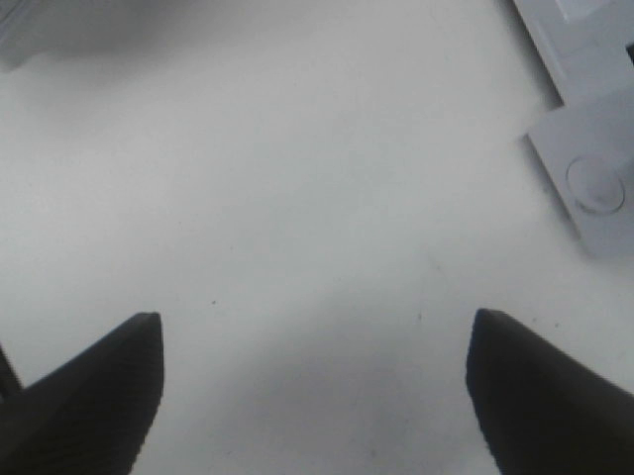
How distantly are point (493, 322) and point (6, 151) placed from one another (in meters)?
0.254

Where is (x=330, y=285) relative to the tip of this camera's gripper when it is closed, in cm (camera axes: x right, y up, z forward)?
(0.7, -0.8, 16.6)

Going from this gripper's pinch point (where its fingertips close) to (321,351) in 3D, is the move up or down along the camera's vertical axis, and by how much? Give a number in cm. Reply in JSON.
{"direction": "down", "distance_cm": 4.5}

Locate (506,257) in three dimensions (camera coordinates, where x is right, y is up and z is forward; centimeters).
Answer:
(12.0, -2.5, 31.6)

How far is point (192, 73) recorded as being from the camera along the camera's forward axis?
284 millimetres

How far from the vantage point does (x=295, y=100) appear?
295 millimetres

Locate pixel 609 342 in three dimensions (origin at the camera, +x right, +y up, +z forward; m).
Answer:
(0.192, -0.082, 0.327)

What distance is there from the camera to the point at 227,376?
269mm

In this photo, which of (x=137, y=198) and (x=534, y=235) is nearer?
(x=137, y=198)

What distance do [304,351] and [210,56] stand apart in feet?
0.582

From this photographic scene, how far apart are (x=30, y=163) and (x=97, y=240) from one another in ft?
0.171

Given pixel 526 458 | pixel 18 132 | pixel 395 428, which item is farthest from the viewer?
pixel 395 428

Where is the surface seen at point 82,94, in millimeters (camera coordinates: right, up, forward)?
(-126, 67, 268)

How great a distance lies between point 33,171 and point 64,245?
42mm

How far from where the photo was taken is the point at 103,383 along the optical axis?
88 millimetres

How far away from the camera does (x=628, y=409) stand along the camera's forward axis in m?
0.077

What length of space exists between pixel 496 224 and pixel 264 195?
15.0 cm

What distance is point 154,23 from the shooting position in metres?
0.282

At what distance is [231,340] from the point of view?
271mm

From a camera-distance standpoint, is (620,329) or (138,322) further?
(620,329)

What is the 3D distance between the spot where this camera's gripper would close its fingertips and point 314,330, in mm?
165

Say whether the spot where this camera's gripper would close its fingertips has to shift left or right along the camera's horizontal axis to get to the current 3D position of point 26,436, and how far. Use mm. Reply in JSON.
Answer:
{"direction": "left", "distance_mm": 40}

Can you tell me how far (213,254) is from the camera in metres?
0.273

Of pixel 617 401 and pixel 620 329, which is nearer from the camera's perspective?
pixel 617 401

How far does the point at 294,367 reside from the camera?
277 millimetres

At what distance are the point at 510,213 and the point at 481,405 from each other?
0.229 metres

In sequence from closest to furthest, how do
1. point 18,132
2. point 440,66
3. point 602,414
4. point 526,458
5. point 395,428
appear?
point 602,414, point 526,458, point 18,132, point 395,428, point 440,66
